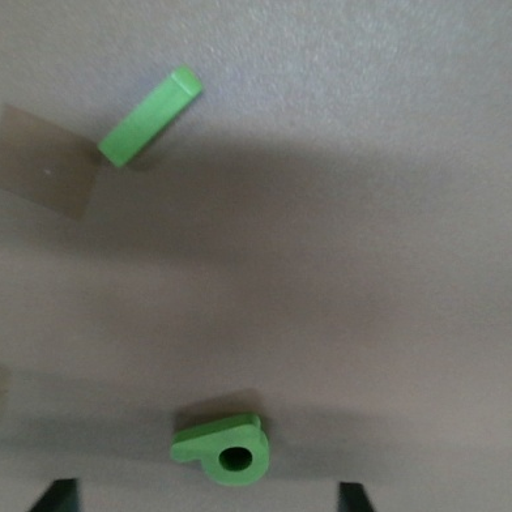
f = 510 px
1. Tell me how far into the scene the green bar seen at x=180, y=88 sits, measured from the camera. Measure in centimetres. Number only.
13.2
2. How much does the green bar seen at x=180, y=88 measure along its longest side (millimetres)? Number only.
33
